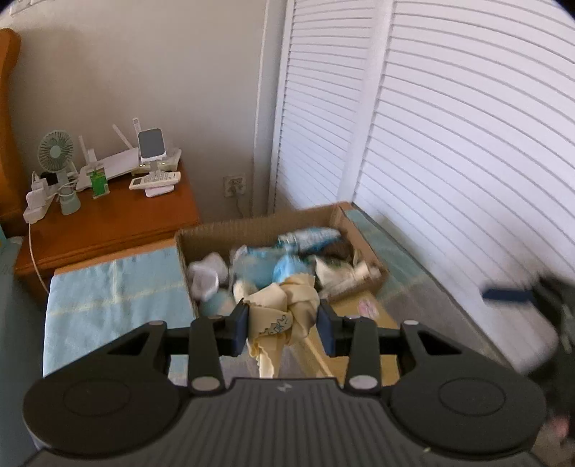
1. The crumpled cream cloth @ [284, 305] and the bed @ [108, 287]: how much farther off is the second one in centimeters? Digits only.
17.4
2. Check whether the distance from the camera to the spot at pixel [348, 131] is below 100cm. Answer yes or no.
Yes.
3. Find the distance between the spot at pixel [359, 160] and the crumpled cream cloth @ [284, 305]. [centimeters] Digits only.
43.7
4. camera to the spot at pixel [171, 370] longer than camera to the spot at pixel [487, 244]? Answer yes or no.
No.
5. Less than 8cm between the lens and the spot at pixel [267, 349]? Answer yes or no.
No.
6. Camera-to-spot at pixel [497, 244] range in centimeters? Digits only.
28.1
